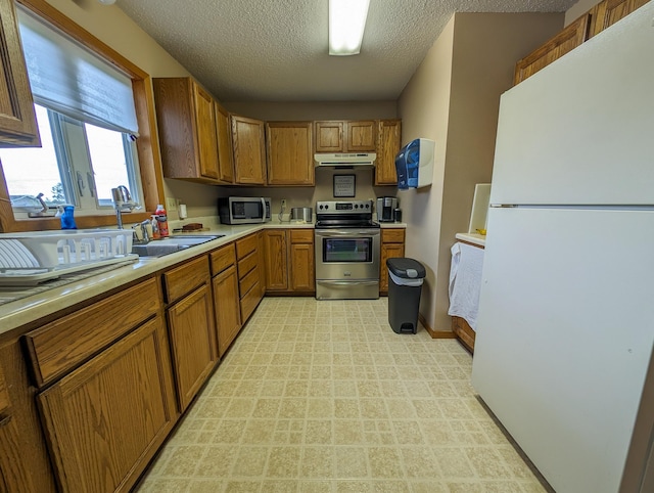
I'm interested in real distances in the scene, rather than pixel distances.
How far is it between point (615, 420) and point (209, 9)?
110 inches

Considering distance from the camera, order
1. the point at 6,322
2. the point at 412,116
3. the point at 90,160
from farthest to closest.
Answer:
the point at 412,116, the point at 90,160, the point at 6,322

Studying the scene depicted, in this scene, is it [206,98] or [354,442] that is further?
[206,98]

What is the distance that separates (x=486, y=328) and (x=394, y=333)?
0.95 metres

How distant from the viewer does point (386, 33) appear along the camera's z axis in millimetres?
1872

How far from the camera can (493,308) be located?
1.22 m

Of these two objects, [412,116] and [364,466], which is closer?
[364,466]

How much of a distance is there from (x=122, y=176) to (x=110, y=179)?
0.13m

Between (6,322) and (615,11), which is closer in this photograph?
(6,322)

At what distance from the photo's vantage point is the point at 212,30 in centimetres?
183

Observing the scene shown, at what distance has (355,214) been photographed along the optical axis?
10.7 ft

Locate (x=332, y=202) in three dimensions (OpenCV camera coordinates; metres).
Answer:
(0.08, -0.60, 3.27)

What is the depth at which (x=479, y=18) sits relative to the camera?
1.69 meters

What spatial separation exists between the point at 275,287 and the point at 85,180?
195 centimetres

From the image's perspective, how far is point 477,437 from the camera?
117cm

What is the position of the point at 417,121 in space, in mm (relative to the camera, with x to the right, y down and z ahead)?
(909, -1258, 2439)

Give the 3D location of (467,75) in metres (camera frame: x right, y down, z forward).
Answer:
(1.01, -1.23, 1.74)

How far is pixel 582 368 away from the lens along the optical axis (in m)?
0.79

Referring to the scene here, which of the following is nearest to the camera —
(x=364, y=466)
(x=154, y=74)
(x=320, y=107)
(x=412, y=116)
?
(x=364, y=466)

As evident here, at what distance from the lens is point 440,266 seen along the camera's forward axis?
198cm

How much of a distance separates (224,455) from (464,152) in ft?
7.70

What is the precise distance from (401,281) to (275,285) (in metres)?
1.57

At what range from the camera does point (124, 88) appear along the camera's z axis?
1.74m
